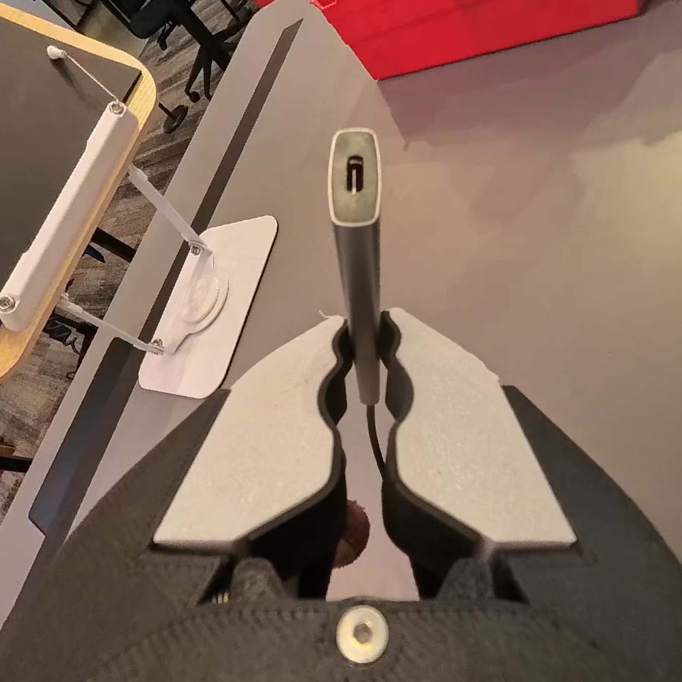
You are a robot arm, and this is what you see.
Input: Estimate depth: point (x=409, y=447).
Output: around 7.8 centimeters
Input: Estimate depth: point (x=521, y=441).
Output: around 7.7 centimeters
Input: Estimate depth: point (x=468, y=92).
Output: around 38.7 centimeters
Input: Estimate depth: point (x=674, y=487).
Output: around 19.0 centimeters
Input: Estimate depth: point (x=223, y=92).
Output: around 75.8 centimeters
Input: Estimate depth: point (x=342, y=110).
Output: around 50.4 centimeters
